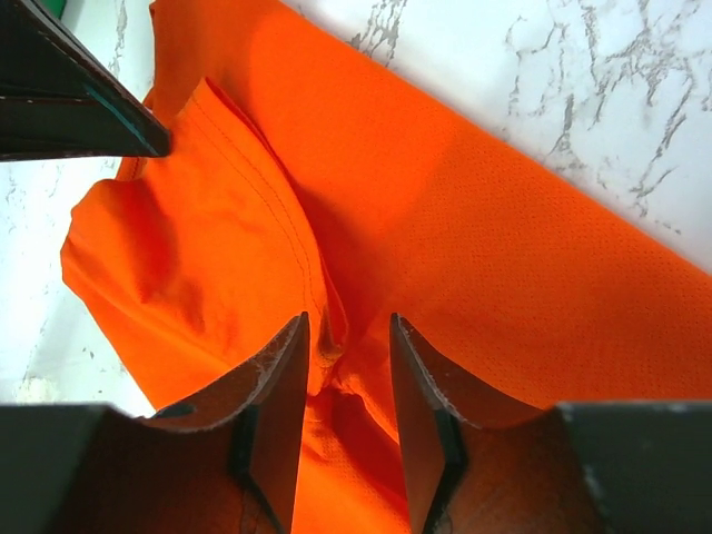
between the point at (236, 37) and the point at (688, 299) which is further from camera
The point at (236, 37)
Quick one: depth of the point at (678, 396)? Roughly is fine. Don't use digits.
Twelve centimetres
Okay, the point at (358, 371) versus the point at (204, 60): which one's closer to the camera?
The point at (358, 371)
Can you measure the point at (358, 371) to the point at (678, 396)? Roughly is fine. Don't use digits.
Ten centimetres
